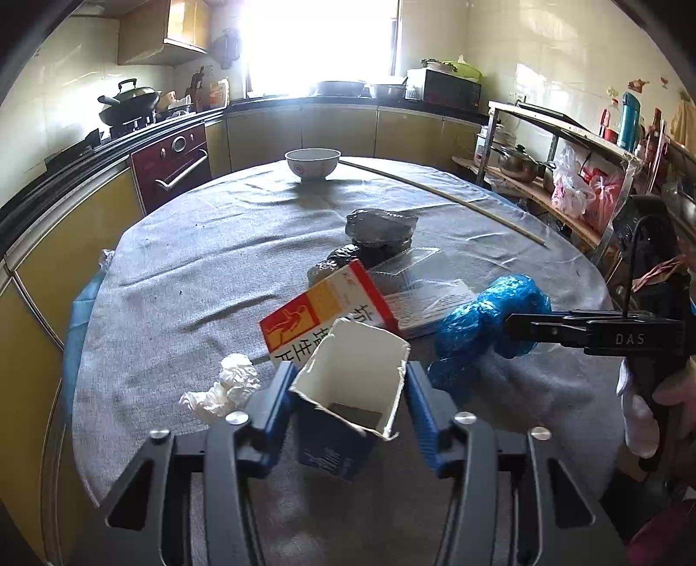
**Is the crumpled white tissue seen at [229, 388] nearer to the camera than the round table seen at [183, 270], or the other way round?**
crumpled white tissue

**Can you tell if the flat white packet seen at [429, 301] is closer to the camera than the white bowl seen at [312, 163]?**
Yes

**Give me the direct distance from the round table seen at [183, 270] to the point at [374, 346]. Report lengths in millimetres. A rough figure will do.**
282

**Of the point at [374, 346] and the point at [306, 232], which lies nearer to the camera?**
point at [374, 346]

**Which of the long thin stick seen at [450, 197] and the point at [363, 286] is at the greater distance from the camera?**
long thin stick seen at [450, 197]

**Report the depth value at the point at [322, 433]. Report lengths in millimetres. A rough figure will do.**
100

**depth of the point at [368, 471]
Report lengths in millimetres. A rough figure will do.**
151

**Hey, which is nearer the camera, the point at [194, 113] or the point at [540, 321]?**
point at [540, 321]

